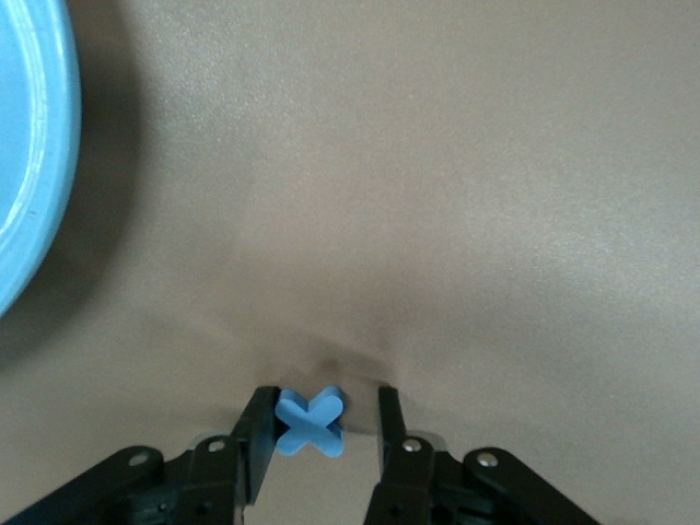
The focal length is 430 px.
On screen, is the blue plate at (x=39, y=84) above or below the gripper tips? above
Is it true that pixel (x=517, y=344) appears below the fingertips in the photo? no
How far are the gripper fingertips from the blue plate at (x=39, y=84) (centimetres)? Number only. 14.3
